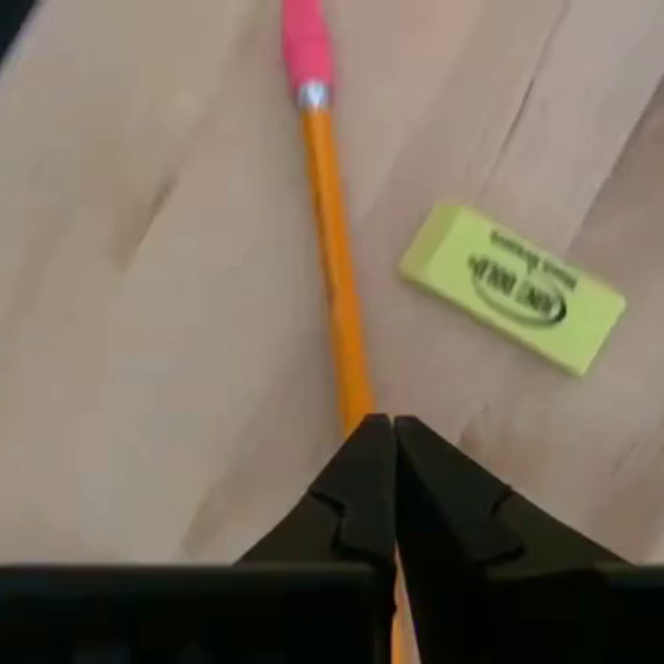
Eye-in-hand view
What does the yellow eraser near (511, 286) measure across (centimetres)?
2.1 centimetres
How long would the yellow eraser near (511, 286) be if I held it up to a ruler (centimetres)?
4.9 centimetres
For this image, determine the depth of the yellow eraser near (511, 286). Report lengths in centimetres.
13.8 centimetres
